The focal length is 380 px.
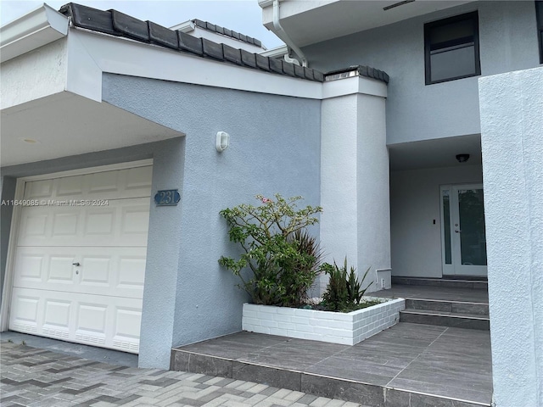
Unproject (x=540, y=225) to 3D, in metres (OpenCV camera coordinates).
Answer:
(1.69, 0.14, 2.39)

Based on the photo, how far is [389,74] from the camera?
26.5 feet

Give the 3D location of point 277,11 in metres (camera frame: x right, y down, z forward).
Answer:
(0.12, -4.09, 8.13)

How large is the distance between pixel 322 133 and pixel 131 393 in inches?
217

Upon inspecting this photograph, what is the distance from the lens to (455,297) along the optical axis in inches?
260

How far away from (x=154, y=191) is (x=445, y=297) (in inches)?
202

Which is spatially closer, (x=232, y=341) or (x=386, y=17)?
(x=232, y=341)

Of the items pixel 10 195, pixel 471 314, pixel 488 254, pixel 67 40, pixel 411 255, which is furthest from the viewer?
pixel 411 255

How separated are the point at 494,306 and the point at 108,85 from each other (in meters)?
3.66

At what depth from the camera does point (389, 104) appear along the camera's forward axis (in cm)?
797

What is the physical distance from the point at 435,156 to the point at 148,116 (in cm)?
680

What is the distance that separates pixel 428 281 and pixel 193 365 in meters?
6.31

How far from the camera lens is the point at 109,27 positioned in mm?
3551

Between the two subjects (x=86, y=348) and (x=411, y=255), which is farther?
(x=411, y=255)

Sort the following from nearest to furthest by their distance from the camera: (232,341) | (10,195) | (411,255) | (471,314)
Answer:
1. (232,341)
2. (471,314)
3. (10,195)
4. (411,255)

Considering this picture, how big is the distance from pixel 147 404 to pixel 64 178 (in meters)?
4.66

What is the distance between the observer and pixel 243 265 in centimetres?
502

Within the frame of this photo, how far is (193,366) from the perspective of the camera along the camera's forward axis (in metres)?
4.19

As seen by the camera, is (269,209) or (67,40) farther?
(269,209)

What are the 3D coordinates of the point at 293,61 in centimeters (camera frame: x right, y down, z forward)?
(51, -333, 895)

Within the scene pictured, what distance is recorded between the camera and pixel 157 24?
160 inches

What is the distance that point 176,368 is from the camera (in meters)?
4.30

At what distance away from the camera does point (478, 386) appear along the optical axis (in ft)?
10.4
